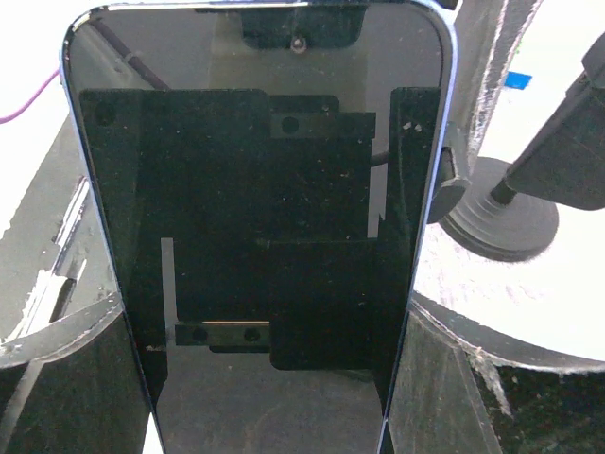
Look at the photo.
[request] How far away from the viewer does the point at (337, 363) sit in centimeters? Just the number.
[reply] 10.4
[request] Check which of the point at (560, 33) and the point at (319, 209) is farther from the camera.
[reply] point at (560, 33)
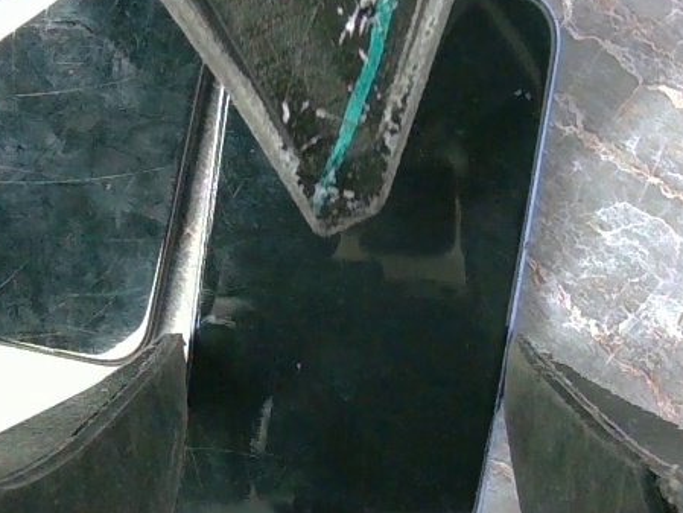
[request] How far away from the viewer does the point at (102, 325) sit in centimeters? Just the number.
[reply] 18.0
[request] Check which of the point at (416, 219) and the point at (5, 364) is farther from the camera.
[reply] point at (5, 364)
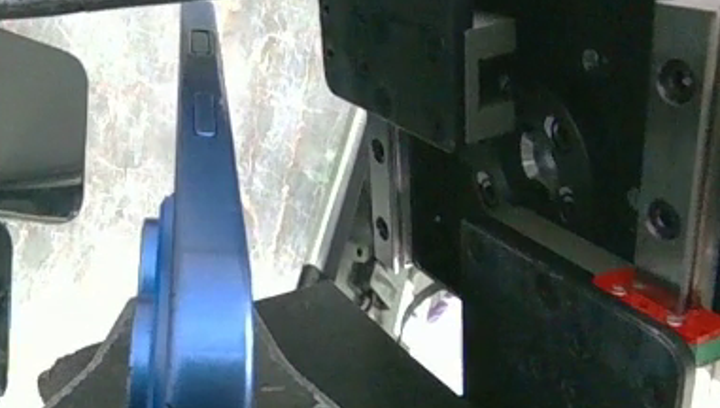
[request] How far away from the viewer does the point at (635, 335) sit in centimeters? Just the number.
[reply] 12.5
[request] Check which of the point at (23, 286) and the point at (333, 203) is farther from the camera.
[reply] point at (333, 203)
